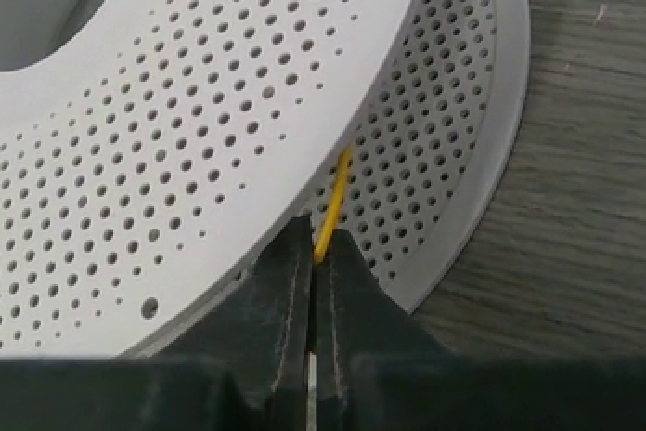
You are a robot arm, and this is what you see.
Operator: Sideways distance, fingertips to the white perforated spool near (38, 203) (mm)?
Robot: Left: 51 mm
